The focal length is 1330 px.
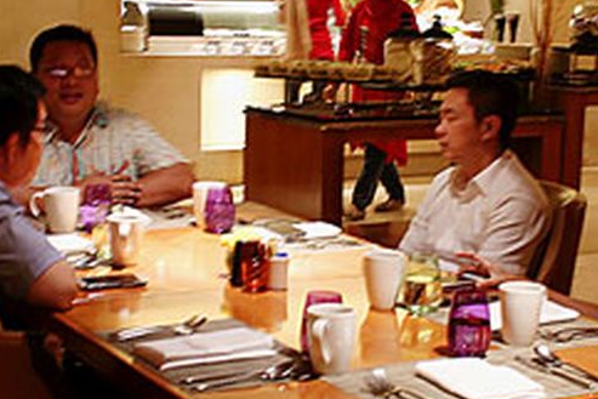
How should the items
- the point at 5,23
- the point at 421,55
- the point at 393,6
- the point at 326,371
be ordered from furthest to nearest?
the point at 5,23 > the point at 393,6 > the point at 421,55 > the point at 326,371

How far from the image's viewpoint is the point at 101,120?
166 inches

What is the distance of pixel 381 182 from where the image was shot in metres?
8.91

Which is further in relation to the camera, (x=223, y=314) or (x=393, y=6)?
(x=393, y=6)

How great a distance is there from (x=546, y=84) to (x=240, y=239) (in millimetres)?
3567

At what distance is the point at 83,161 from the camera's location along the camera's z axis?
417cm

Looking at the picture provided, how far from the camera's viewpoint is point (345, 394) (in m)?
2.23

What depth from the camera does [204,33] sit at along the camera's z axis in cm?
1012

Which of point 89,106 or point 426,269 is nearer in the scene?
point 426,269

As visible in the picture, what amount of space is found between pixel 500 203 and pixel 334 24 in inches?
235

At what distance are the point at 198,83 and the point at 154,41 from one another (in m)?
0.70

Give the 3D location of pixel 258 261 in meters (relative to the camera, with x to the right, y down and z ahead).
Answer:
(-0.09, 0.14, 2.98)

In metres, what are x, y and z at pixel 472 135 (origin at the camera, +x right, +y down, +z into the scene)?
(0.47, -0.17, 3.60)

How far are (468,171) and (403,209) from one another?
451cm

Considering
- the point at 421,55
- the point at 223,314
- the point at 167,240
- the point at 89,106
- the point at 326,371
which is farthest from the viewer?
the point at 421,55

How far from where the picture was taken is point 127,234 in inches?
125

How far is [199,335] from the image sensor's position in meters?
2.57

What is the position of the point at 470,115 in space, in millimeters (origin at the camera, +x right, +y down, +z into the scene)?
(464, -227, 3592)

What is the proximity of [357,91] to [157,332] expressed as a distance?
11.0ft

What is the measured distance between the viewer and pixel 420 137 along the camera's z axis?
229 inches

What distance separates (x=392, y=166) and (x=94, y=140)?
4.06m

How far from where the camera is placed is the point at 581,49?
6226 millimetres

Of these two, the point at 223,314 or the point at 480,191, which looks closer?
the point at 223,314
